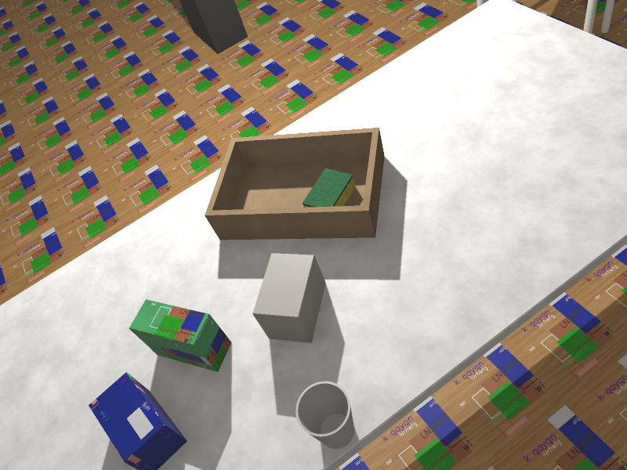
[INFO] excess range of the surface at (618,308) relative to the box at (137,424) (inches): 31
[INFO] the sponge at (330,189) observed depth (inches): 39
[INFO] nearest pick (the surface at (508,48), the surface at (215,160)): surface at (508,48)
